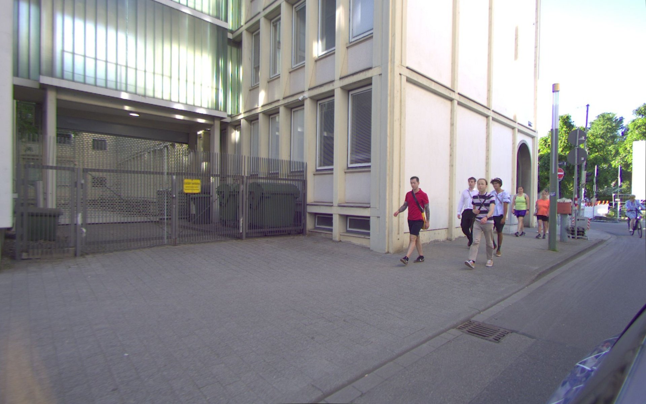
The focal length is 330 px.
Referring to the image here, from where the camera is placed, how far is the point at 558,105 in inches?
362

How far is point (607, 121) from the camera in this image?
68.0 meters

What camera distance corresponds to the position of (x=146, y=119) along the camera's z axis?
530 inches

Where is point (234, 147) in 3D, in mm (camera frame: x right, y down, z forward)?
(-3509, -2012, 13965)

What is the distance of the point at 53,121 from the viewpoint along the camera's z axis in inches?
458

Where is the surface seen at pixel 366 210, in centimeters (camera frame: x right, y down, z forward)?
(119, 30, 832)

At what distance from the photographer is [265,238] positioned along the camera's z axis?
346 inches

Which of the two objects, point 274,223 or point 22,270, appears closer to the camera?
point 22,270

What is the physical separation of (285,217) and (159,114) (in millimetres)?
6041

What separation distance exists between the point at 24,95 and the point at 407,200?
1205 cm

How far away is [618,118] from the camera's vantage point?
71.4 metres

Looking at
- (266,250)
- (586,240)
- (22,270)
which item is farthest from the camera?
(586,240)

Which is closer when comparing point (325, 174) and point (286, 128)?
point (325, 174)

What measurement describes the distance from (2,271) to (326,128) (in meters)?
9.43

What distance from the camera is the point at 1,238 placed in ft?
19.2

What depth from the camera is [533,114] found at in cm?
1533

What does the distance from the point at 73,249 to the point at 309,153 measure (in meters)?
6.13

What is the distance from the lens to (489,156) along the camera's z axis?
465 inches

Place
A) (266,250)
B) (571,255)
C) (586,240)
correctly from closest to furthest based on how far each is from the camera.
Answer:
(266,250) → (571,255) → (586,240)

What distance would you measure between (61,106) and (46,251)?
8046 millimetres

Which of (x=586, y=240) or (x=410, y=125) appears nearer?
(x=410, y=125)

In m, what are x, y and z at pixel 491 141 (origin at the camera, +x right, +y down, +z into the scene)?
(6.09, -1.92, 11.78)

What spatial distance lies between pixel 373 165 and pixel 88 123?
10850 mm
